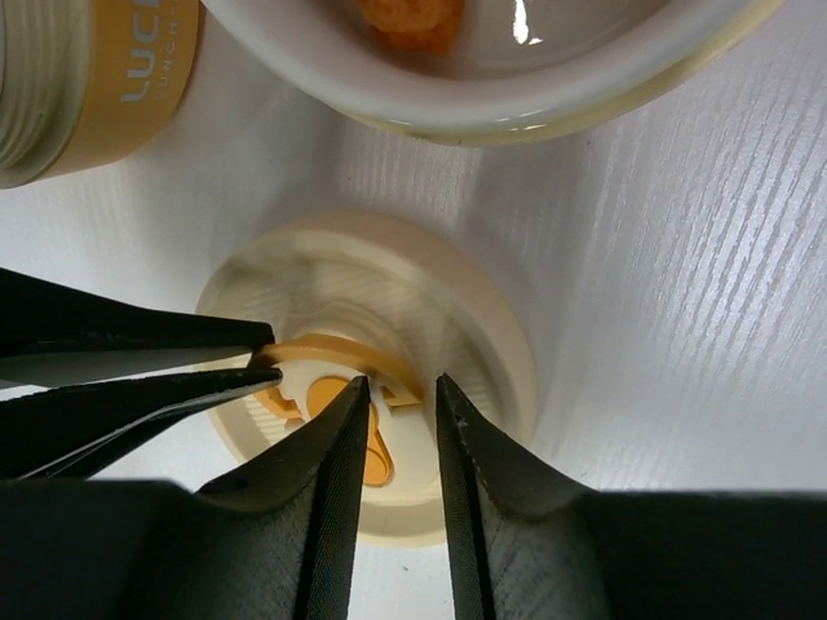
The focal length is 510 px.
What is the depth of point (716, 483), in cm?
14.4
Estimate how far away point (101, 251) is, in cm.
19.6
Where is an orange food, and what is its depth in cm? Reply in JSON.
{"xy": [406, 25], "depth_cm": 9.5}
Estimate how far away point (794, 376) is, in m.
0.125
